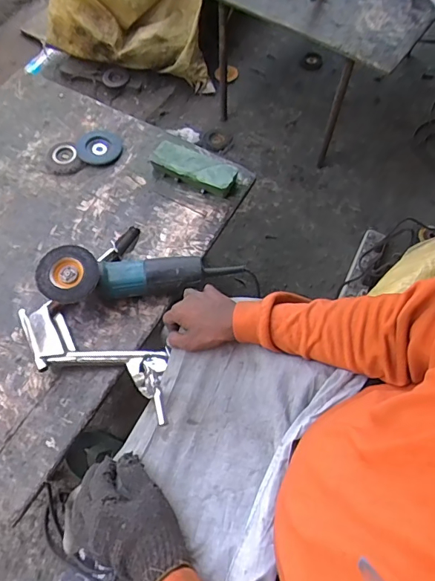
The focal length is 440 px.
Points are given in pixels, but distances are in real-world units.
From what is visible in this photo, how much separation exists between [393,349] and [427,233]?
90.0 centimetres

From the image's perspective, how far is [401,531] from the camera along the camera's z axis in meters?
0.284

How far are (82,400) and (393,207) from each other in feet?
3.566

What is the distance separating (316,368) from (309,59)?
146.5 cm

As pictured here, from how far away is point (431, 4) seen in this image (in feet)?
3.527

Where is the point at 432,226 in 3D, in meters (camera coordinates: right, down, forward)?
(0.632, -0.189, 1.288)

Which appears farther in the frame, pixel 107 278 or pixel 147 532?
pixel 107 278

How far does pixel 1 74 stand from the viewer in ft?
6.026

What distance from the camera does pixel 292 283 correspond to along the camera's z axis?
4.137 feet

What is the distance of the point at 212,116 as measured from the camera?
1541 millimetres

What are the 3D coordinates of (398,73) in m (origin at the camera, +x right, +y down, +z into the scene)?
(0.643, -0.769, 1.557)

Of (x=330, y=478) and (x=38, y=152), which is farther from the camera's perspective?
(x=38, y=152)

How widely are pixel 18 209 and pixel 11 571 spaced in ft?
2.526

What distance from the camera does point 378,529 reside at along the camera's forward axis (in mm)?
306

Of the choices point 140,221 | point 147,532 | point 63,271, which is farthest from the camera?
point 140,221

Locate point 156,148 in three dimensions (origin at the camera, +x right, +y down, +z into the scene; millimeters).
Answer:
(-129, -299, 922)

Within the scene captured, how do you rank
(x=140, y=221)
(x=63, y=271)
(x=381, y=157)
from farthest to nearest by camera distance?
(x=381, y=157)
(x=140, y=221)
(x=63, y=271)

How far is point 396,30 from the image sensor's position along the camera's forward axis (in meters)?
1.068

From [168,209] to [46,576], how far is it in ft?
2.709

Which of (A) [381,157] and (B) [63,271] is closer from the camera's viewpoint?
(B) [63,271]

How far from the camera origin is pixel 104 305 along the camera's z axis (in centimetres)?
80.1

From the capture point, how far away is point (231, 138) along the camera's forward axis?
4.908ft

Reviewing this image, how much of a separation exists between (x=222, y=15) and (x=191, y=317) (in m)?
0.964
